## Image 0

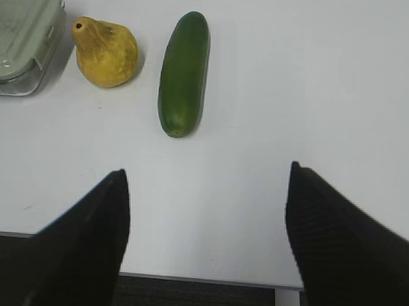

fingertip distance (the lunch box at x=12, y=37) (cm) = 35.2
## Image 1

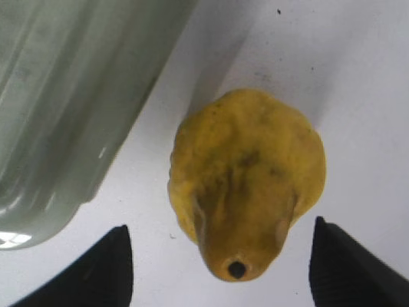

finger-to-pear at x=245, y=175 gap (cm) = 2.7
